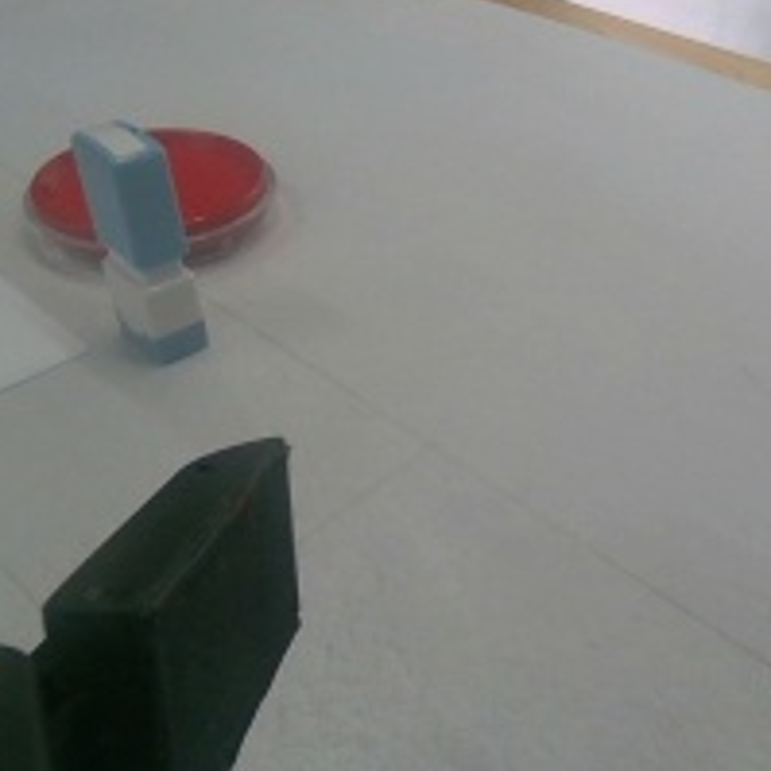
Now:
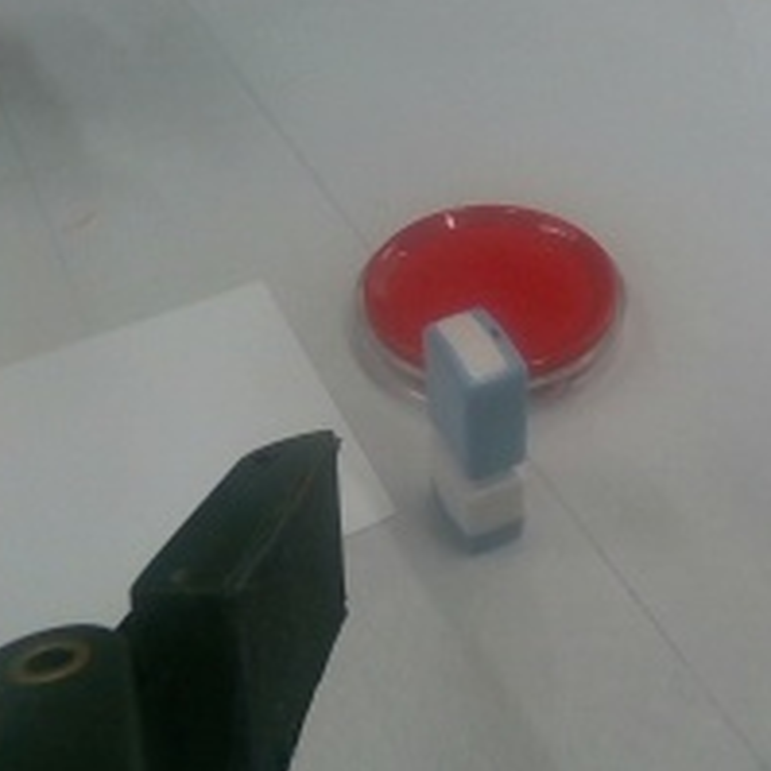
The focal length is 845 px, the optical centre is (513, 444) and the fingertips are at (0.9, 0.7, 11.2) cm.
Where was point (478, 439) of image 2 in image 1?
[135, 220]
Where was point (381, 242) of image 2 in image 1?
[37, 167]
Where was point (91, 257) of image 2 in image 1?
out of view
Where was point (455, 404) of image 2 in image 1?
[105, 183]
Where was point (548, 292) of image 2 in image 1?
[202, 178]
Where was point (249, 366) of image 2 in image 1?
out of view
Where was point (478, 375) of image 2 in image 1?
[121, 154]
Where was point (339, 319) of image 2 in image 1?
[11, 232]
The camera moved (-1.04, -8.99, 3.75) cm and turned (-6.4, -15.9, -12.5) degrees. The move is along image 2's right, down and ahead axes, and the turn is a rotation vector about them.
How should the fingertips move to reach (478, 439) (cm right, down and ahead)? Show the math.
In image 1: (135, 220)
Lens distortion: small
With the camera's turn undone = (135, 220) rotated by (6.4, 15.9, 12.5) degrees = (444, 86)
Shift in y = 86 - 439 = -353 px
Pixels from centre = 86 - 444 = -358 px
Depth = (focal length * move down - pixels from centre * move ahead) / shift = (845 * (-8.99) - (-358) * 3.75) / (-353) = (-7596.55 - (-1342.5)) / (-353) = -6254.05 / (-353) = 17.7 cm
Right of the camera = (x - centre x) * depth / focal length = (478 - 513) * 17.7 / 845 = -0.7 cm
Down from the camera = (y - centre y) * depth / focal length = (439 - 444) * 17.7 / 845 = -0.1 cm
From the fingertips = (right, down, depth) - fingertips = (-0.7, -0.1, 17.7) - (0.9, 0.7, 11.2) = (-1.6, -0.8, 6.5) cm
Between the fingers? no
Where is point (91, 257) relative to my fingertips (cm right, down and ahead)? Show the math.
In image 1: out of view, so can't triangulate
Estimated depth ~ 28.1 cm
Right of the camera ~ -14.2 cm
Down from the camera ~ -6.3 cm
From the fingertips = (right, down, depth) - fingertips = (-14.2, -6.3, 28.1) - (0.9, 0.7, 11.2) = (-15.1, -7.0, 16.9) cm
Between the fingers? no
